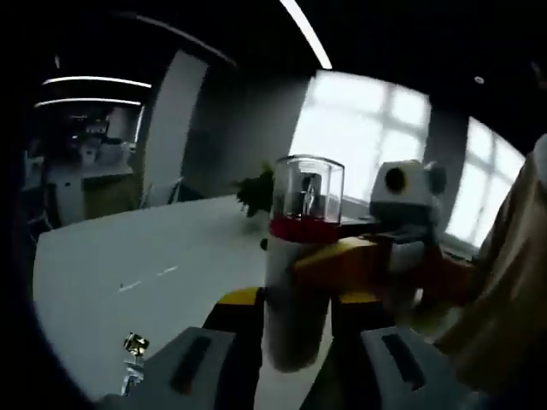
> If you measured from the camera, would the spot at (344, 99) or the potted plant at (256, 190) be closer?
potted plant at (256, 190)
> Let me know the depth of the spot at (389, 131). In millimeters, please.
1871
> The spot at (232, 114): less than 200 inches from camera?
Yes.
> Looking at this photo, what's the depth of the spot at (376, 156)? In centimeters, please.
200.5
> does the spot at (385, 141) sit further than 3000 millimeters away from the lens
No.
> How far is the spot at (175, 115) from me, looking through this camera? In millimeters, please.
2007
